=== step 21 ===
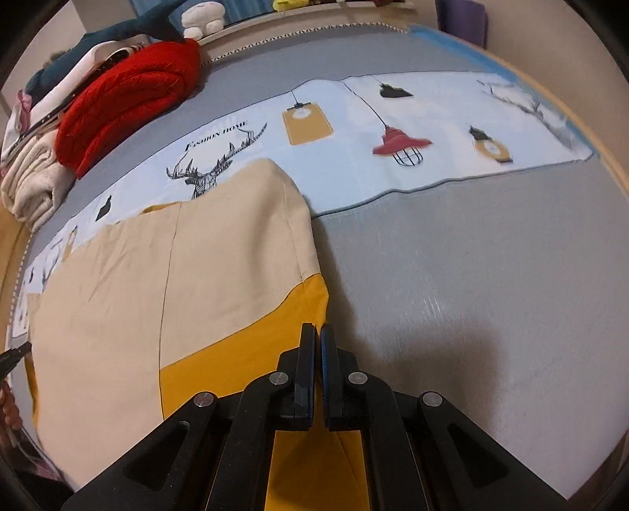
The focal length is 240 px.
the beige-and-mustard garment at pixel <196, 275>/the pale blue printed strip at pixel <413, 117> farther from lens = The pale blue printed strip
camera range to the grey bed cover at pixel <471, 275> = 171 millimetres
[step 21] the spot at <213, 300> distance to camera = 191 millimetres
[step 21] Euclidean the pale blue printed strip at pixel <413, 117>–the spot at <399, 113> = 22 millimetres
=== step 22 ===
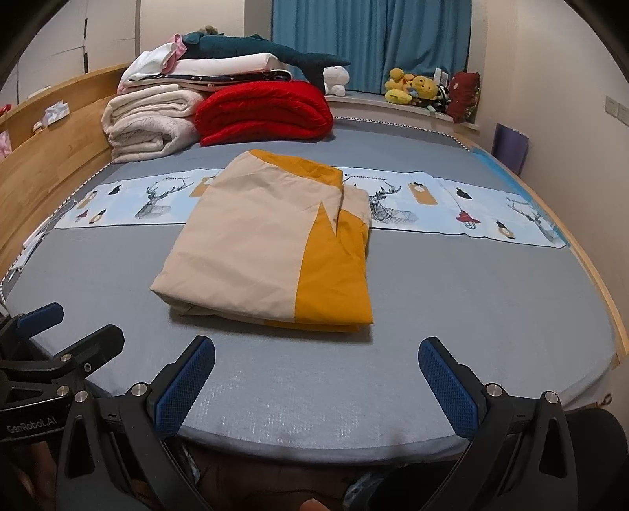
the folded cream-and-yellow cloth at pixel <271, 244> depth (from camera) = 330 millimetres
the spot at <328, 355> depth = 288 millimetres
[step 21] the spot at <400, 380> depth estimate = 151 millimetres
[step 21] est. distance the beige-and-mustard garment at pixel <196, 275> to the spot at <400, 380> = 193 millimetres
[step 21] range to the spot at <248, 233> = 203 millimetres
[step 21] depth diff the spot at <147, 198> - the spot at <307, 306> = 156 millimetres
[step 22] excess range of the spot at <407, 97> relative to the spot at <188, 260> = 796 millimetres
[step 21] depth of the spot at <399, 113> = 280 millimetres
